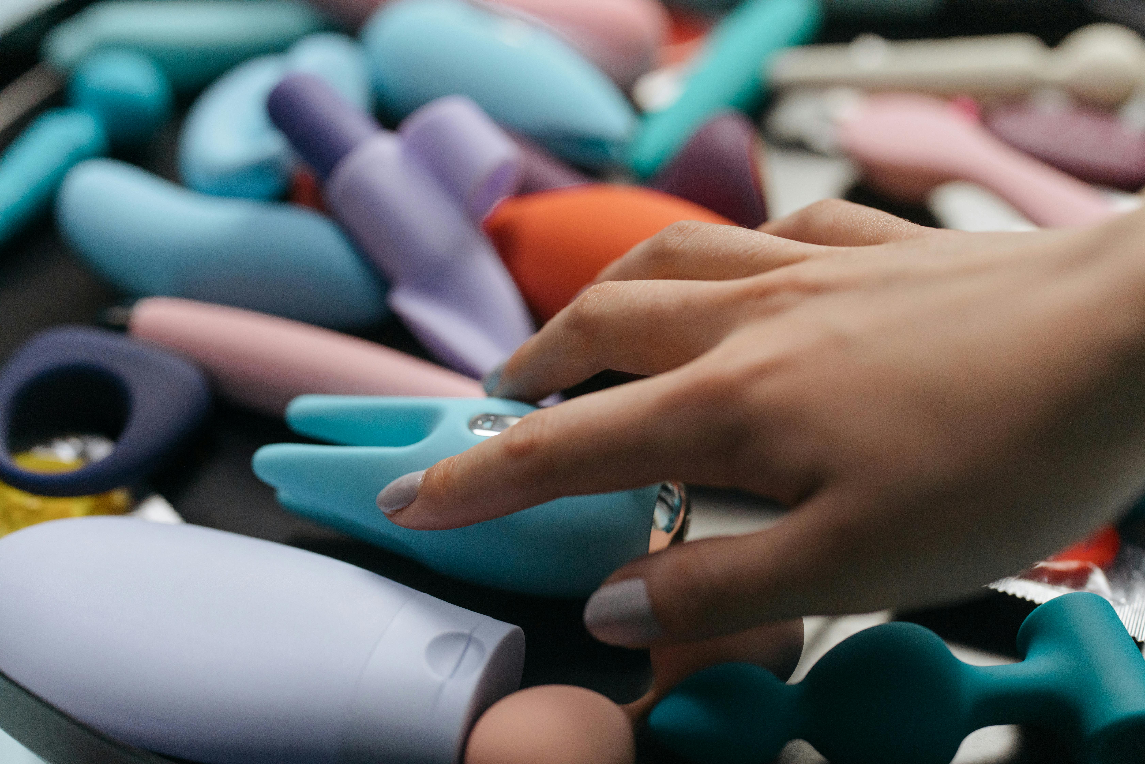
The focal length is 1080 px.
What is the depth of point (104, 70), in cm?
39.0
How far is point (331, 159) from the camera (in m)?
0.317
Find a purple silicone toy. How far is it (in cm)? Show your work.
Position in the image: (418, 211)
Edges: (310, 76), (512, 351)
Span in pixels = sqrt((512 - 310)^2 + (351 - 76)^2) = 341 px
Actual span ≈ 9.9 cm
Depth = focal length * actual span / span in pixels = 1080 * 9.9 / 341 = 31.4 cm
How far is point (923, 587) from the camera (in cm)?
19.6
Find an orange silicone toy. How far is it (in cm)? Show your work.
Position in the image: (578, 236)
Edges: (503, 259), (725, 218)
Span in pixels = sqrt((725 - 503)^2 + (259 - 218)^2) = 226 px
Actual span ≈ 6.6 cm
Depth = focal length * actual span / span in pixels = 1080 * 6.6 / 226 = 31.5 cm
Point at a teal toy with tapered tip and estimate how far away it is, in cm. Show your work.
Position in the image: (473, 550)
Edges: (263, 447), (645, 553)
Span in pixels = sqrt((645 - 263)^2 + (553 - 447)^2) = 396 px
Actual span ≈ 9.0 cm
Depth = focal length * actual span / span in pixels = 1080 * 9.0 / 396 = 24.5 cm
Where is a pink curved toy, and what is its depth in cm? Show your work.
Position in the image: (286, 355)
Edges: (128, 324), (482, 396)
Span in pixels = sqrt((482 - 128)^2 + (396 - 324)^2) = 361 px
Actual span ≈ 9.8 cm
Depth = focal length * actual span / span in pixels = 1080 * 9.8 / 361 = 29.3 cm
